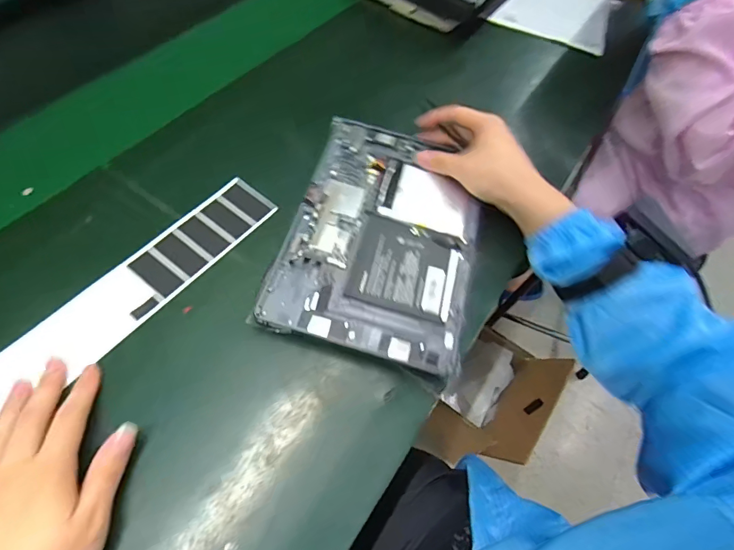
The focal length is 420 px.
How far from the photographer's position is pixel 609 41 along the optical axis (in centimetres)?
61.7

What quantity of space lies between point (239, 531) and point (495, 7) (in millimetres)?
724

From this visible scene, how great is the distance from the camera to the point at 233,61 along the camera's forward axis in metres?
0.598

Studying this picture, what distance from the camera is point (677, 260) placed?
0.371 meters

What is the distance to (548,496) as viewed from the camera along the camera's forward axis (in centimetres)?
100.7

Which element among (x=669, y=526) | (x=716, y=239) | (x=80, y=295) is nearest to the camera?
(x=669, y=526)

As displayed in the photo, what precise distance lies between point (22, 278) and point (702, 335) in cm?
55.9

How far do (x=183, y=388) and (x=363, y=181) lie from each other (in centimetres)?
25.0

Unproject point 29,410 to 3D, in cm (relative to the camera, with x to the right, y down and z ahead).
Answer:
(-23.2, 9.3, 28.5)

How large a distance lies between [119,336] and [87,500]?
0.121 m

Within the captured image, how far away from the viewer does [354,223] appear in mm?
395

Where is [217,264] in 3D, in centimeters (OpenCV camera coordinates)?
(-13.4, -0.9, 37.3)

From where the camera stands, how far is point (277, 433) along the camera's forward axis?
32.8 centimetres

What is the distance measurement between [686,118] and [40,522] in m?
0.720

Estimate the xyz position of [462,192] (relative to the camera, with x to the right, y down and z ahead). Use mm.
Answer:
(95, -82, 420)

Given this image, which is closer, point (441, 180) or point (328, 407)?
point (328, 407)

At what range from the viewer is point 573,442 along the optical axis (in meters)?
1.059

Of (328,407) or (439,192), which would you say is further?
(439,192)

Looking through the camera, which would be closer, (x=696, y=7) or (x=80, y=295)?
(x=80, y=295)

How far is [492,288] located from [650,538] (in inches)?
8.53

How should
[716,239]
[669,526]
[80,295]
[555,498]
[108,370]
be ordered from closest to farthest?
1. [669,526]
2. [108,370]
3. [80,295]
4. [716,239]
5. [555,498]

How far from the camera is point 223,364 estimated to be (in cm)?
34.1

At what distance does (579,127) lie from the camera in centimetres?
63.8
